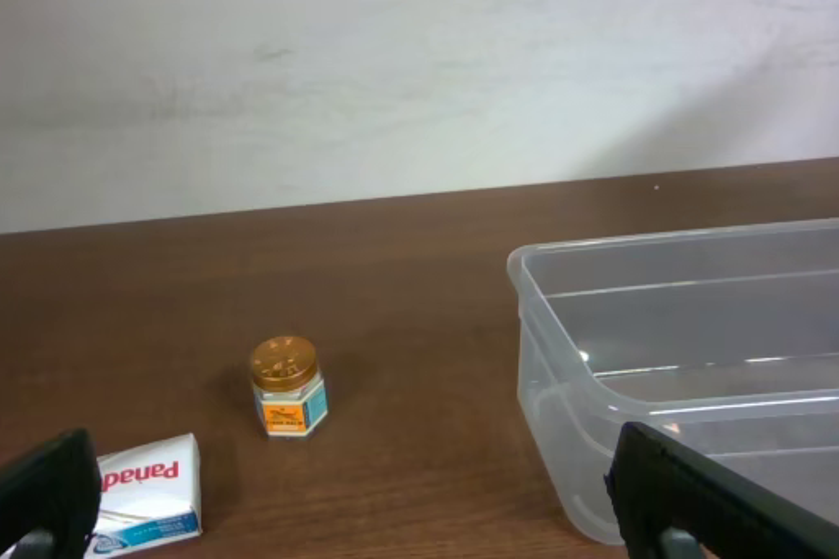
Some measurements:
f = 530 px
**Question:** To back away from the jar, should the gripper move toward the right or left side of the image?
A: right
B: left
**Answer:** A

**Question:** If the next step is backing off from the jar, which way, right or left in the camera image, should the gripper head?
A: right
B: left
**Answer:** A

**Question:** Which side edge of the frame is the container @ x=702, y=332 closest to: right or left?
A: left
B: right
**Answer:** B

